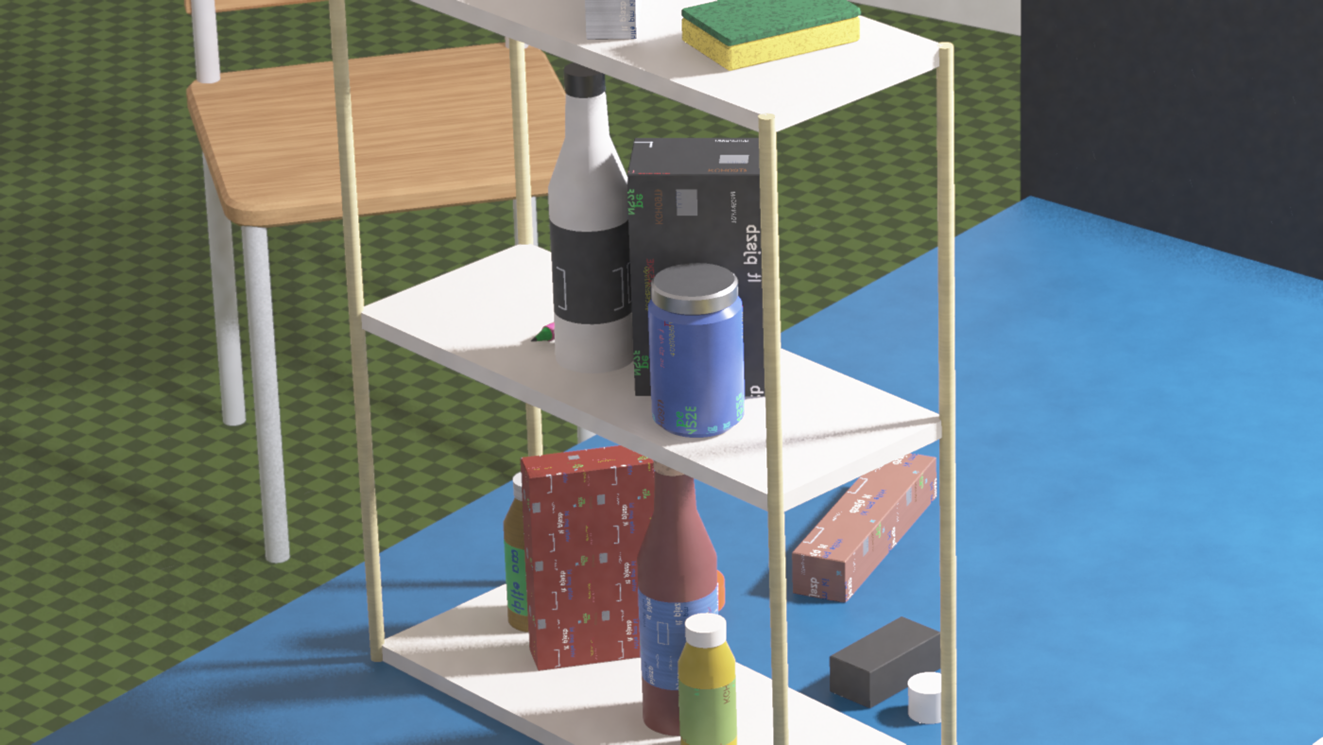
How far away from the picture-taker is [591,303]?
3.611 m

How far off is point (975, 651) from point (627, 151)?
3066 millimetres

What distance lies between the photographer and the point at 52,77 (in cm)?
718.4

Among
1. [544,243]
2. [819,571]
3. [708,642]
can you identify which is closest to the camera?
[708,642]

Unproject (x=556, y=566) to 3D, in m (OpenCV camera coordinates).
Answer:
(-0.081, 0.150, 3.789)

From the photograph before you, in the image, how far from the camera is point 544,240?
259.84 inches

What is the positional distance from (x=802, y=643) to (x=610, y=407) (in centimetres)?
38.4

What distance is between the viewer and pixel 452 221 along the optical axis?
666.6 centimetres

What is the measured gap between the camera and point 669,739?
146.56 inches

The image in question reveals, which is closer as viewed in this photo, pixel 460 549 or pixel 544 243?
pixel 460 549

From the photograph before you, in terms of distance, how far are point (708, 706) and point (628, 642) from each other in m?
0.181

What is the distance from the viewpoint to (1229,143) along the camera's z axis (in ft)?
14.707

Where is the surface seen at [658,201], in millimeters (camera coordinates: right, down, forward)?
(-2, -123, 3529)

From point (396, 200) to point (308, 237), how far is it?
1034 millimetres

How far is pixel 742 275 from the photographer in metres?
3.549

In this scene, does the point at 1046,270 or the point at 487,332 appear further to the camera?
the point at 1046,270

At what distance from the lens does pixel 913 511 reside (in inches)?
159.62

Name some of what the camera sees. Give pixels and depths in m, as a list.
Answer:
- sponge [767,28]: 3.397 m
- jar [695,350]: 3.497 m
